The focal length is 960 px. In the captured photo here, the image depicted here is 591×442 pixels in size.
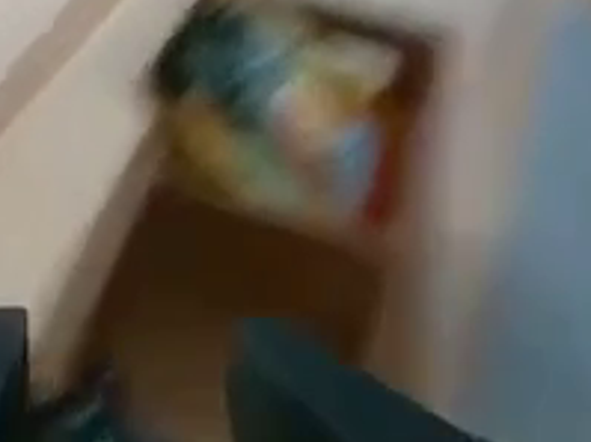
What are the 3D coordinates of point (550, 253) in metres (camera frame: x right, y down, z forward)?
(0.080, 0.010, 0.344)

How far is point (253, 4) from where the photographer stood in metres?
0.27

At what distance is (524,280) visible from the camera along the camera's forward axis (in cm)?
33.0

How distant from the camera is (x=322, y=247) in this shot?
25.3cm

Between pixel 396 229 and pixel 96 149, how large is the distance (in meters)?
0.12

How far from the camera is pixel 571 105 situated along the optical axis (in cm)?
41.7

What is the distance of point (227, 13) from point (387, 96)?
0.194 feet

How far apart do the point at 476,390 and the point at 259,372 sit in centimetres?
20.2

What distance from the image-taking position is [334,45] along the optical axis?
0.965 ft

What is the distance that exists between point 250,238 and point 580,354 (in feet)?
0.38

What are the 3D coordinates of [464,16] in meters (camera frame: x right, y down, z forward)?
(0.072, -0.091, 0.455)

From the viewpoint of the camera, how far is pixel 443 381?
289 mm

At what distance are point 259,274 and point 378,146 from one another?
56mm

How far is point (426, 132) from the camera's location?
29.7 centimetres

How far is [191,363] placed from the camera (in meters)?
0.26

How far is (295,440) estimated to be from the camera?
0.291 feet

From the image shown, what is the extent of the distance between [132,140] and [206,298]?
0.09 m

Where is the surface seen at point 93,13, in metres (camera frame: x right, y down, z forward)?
(-0.083, -0.086, 0.387)
